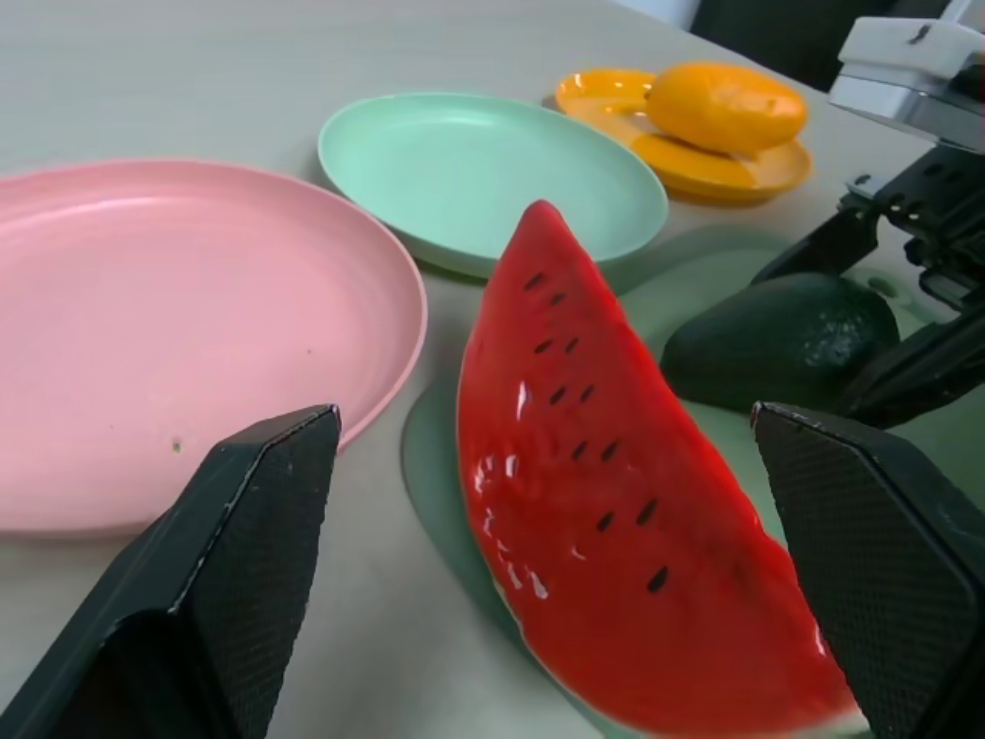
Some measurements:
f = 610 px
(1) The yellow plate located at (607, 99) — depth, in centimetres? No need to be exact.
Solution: Roughly 47cm.
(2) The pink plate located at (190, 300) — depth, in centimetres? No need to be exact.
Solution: Roughly 24cm.
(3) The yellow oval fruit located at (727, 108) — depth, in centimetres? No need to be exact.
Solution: Roughly 41cm.
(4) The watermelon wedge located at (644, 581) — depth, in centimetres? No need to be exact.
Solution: Roughly 13cm.
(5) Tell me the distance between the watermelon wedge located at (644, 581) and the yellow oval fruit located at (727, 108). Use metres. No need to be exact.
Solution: Just about 0.38m.
